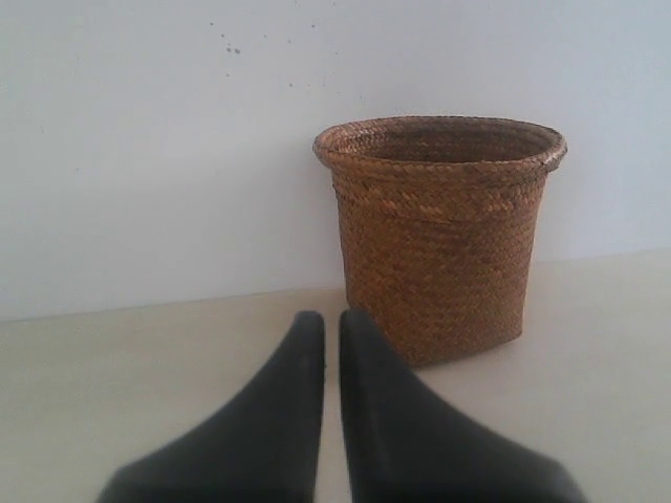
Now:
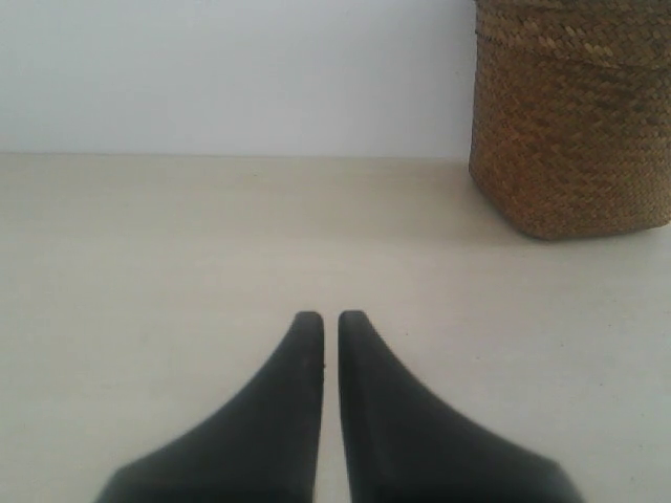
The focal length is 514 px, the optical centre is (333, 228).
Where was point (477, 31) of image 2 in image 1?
[334, 187]
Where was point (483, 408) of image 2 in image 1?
out of view
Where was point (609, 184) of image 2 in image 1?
[463, 314]
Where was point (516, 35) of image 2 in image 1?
[364, 197]
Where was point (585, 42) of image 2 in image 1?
[419, 204]
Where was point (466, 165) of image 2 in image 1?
[343, 292]
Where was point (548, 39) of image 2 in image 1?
[390, 202]
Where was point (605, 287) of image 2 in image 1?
[474, 413]
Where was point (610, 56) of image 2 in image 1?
[441, 214]
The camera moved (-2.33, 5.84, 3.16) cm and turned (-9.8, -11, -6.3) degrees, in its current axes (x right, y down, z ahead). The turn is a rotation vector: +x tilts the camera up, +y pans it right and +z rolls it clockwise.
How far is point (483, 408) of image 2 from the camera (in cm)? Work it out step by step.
In image 1: out of view, so can't triangulate
Depth ~ 33.4 cm
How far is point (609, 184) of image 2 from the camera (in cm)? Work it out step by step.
In image 1: (463, 314)
Lens distortion: small
Without the rotation = (463, 314) rotated by (9.8, 11, 6.3) degrees = (565, 248)
Shift in y = 248 - 184 = 64 px
Pixels from centre = 248 - 228 = 20 px
Depth = (focal length * move down - pixels from centre * move ahead) / shift = (514 * 5.84 - 20 * 3.16) / 64 = (3001.76 - 63.2) / 64 = 2938.56 / 64 = 45.9 cm
